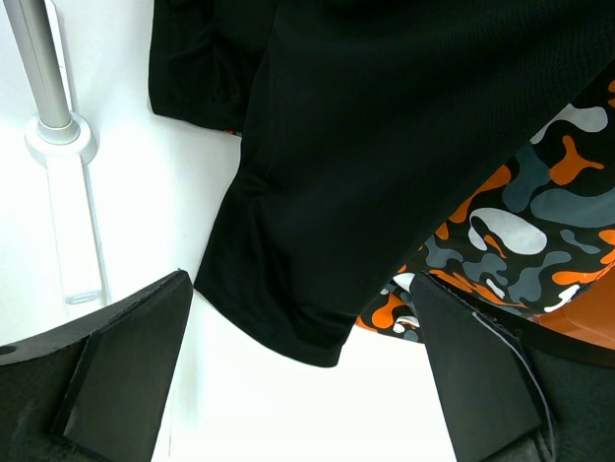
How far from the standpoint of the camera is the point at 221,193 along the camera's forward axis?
0.432 m

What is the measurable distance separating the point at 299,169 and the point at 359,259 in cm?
10.4

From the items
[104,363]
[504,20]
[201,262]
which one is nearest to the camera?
[104,363]

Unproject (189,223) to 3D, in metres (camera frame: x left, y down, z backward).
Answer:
(0.124, -0.008, -0.405)

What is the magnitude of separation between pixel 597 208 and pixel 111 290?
37.9 cm

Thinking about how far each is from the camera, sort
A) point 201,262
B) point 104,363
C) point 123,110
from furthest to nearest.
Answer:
point 123,110 > point 201,262 > point 104,363

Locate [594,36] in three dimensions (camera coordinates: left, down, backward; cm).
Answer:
(-8.9, -6.0, -11.8)

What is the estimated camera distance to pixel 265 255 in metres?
0.393

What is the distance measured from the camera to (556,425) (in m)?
0.066

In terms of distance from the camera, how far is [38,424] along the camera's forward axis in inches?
2.61

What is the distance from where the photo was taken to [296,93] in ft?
1.011

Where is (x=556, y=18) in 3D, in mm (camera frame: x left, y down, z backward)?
(-80, -68, -122)

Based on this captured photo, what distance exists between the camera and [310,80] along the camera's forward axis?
281 mm

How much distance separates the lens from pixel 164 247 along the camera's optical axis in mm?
385

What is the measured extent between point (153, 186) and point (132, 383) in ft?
1.123

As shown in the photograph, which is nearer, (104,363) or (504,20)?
(104,363)

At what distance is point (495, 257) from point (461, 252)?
0.098ft

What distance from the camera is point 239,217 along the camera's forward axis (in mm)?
414

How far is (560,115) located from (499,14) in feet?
0.390

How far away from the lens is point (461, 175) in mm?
173

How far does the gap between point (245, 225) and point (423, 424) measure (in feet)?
0.916

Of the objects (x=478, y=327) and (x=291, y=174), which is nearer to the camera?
(x=478, y=327)

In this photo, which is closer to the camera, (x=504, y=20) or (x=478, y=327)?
(x=478, y=327)
